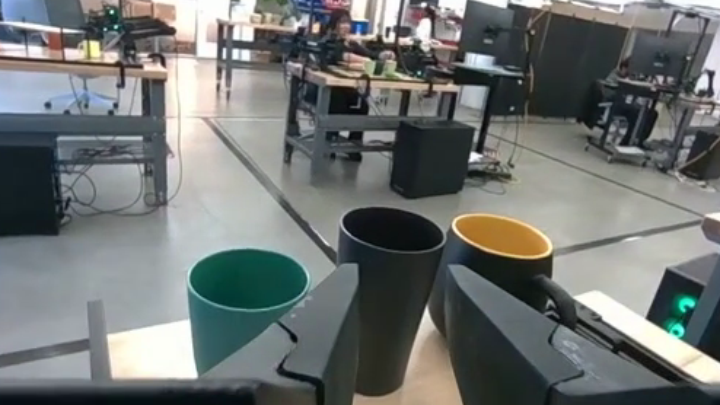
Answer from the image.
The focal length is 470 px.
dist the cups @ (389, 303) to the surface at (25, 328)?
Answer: about 2.23m
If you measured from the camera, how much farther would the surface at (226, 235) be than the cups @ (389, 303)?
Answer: about 2.62m
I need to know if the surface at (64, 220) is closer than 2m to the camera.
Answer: no
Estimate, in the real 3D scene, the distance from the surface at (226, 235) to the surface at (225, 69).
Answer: about 3.99m
